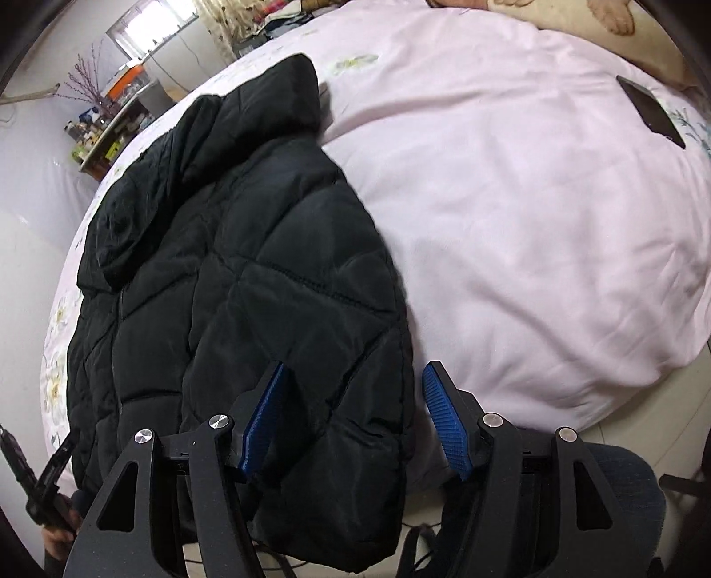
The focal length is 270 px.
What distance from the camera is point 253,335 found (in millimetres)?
125

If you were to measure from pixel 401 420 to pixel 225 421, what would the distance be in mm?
61

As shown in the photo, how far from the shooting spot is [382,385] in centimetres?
9.7

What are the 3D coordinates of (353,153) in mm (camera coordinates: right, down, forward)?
(0, -123, 209)

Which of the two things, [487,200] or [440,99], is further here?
[440,99]

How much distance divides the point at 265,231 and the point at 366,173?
0.304 ft

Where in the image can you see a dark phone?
(650,111)

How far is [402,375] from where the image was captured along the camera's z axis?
100 millimetres

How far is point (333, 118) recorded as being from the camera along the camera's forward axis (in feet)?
0.803

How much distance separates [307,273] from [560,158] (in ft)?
0.605

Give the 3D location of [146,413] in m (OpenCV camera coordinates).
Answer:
(-0.143, 0.079, 0.136)

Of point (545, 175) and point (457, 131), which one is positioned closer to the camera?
point (545, 175)

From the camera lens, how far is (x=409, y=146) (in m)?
0.185

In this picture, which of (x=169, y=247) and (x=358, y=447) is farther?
(x=169, y=247)

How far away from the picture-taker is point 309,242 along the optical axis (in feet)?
0.425

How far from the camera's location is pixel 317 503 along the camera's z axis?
3.27 inches

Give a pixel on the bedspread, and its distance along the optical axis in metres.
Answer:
(533, 200), 0.129 metres

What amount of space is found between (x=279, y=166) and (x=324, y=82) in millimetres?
243

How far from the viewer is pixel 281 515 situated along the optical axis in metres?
0.084
